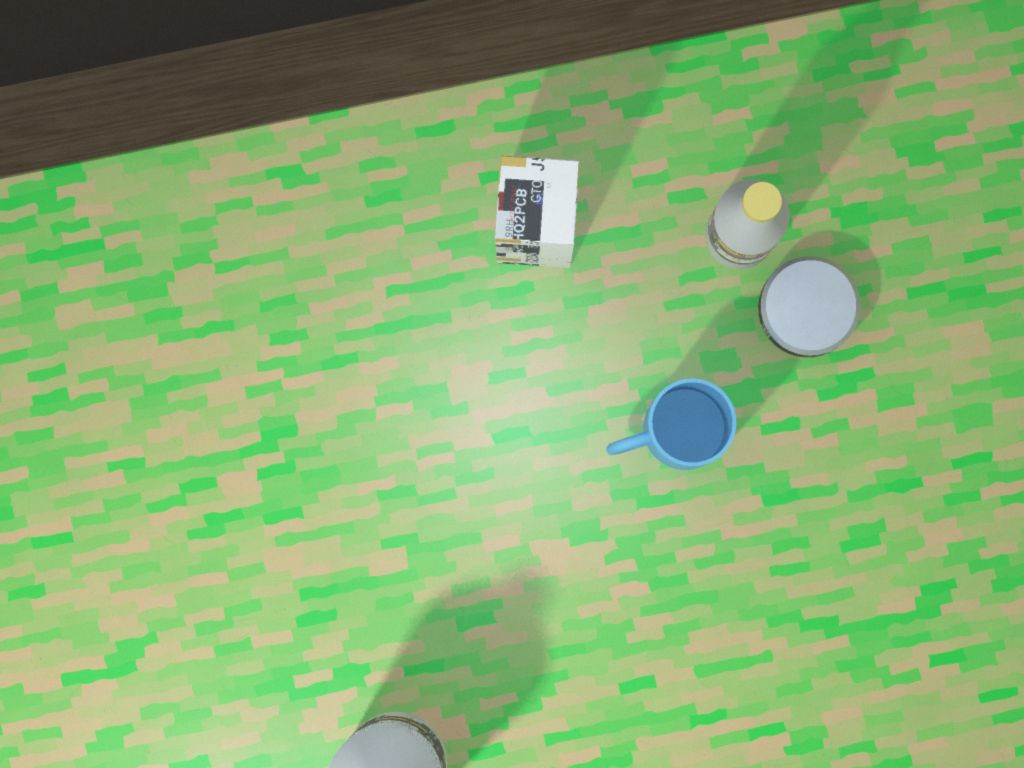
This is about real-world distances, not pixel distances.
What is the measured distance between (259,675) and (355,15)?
3.883 feet

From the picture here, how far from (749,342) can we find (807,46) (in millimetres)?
263

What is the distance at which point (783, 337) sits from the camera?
93.89 inches

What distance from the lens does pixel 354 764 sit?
2136 millimetres

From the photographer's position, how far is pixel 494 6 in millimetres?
3363

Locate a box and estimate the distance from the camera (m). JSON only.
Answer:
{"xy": [536, 211], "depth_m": 2.241}

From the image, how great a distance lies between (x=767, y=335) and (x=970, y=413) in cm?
18.8

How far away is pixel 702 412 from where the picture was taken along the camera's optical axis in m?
2.41

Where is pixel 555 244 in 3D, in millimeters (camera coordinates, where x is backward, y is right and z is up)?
(-2249, 35, 112)

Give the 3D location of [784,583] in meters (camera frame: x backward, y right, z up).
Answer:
(-2.407, 0.234, -0.171)

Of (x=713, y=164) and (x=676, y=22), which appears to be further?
(x=676, y=22)

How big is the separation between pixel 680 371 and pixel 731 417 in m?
0.11

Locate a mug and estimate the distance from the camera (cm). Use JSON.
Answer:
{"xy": [685, 426], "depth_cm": 241.1}

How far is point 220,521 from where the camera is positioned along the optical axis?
7.913 ft

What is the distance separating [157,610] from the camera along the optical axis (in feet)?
7.90

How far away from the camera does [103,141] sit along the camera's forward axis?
3355mm

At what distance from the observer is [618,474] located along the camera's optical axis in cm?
241.3
